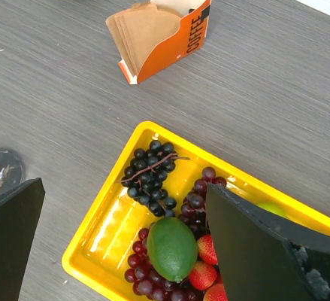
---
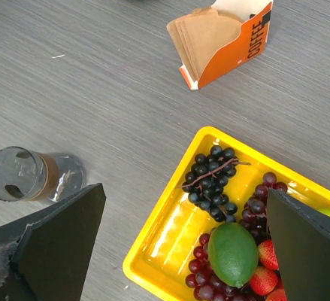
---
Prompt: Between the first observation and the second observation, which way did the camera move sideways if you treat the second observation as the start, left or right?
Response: Right

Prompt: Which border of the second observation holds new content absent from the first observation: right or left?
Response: Left

